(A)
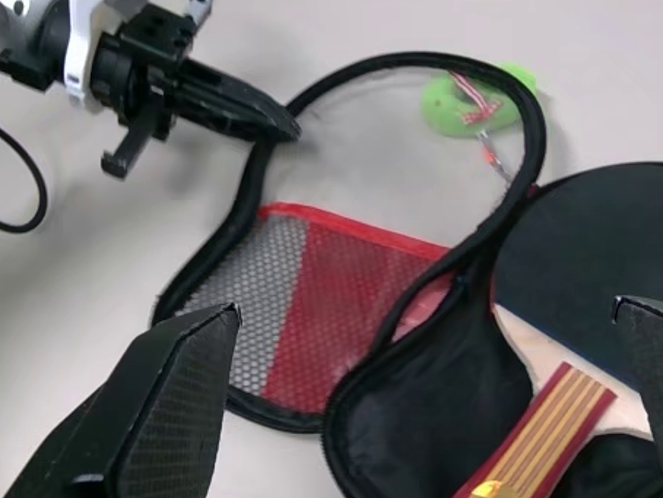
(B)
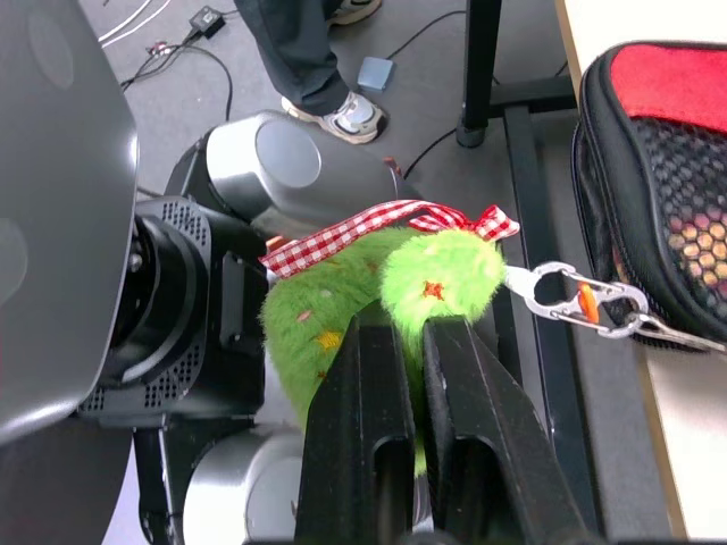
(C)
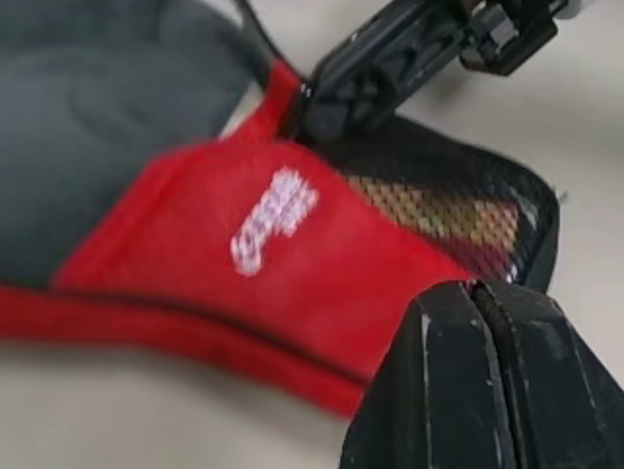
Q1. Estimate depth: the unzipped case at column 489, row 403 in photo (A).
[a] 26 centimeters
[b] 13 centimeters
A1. a

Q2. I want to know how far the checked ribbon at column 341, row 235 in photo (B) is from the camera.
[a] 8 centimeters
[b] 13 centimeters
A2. b

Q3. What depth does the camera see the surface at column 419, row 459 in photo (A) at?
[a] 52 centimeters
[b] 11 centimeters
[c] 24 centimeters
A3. c

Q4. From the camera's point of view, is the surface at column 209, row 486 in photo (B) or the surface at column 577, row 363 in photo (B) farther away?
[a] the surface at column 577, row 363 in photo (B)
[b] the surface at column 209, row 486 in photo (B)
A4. a

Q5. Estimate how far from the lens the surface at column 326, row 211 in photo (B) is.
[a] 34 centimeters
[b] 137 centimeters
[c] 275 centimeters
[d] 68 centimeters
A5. a

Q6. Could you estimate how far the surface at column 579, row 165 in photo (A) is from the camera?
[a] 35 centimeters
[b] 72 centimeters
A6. a

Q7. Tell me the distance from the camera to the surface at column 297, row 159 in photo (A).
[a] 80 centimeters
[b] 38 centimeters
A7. b

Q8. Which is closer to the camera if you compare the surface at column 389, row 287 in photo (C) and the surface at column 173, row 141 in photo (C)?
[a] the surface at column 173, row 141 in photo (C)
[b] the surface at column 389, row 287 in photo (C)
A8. b

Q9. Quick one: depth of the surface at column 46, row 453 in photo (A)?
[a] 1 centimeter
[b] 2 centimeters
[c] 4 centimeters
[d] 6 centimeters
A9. d

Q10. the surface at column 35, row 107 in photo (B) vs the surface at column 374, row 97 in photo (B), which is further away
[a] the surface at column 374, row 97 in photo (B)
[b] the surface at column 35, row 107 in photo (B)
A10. a

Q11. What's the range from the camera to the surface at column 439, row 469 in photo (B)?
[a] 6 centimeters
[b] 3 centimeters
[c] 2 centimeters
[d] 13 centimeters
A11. a

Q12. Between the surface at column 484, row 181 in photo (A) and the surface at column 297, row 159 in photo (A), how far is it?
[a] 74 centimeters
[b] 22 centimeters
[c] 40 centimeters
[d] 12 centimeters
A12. d

